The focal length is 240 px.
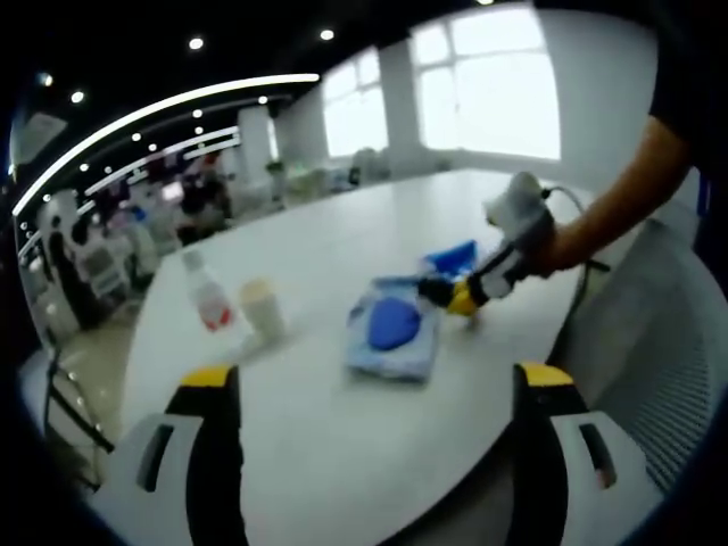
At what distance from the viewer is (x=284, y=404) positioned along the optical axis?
243mm

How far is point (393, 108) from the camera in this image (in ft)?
9.383

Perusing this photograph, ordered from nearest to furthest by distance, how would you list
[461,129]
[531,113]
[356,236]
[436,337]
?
[436,337] < [356,236] < [531,113] < [461,129]

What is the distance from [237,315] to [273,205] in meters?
2.420

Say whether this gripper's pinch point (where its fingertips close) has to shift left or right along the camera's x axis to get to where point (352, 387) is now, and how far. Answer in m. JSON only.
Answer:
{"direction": "left", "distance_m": 0.022}

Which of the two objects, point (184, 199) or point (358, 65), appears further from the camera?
point (358, 65)

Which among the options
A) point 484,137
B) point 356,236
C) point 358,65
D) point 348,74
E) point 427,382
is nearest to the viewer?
point 427,382

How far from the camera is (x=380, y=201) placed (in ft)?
3.521

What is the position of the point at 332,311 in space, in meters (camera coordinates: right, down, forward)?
(-0.068, 0.076, 0.402)

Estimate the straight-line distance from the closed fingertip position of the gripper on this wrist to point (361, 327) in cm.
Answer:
22.7

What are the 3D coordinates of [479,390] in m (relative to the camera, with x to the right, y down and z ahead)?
(0.123, 0.143, 0.233)

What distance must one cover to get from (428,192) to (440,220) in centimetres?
45.9

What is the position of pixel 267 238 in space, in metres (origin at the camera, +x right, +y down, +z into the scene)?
(-0.374, -0.101, 0.800)

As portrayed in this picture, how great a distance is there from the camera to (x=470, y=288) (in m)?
0.294

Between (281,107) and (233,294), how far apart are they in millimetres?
6941

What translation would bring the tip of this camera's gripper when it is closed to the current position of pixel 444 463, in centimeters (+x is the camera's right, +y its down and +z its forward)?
(7.0, 13.6, 4.0)

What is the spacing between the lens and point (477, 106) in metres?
2.022

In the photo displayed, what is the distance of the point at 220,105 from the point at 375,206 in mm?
5213

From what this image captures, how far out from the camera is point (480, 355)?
0.278m

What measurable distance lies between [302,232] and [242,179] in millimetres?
5227

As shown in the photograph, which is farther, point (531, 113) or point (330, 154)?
point (330, 154)

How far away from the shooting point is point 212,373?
80 millimetres

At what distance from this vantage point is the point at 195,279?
0.251 m

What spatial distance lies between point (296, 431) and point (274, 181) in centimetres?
309.3

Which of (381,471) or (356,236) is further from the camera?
(356,236)

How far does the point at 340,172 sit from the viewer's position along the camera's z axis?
309.3 cm

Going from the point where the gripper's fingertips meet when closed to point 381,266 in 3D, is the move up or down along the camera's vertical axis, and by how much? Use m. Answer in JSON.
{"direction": "up", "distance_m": 0.050}
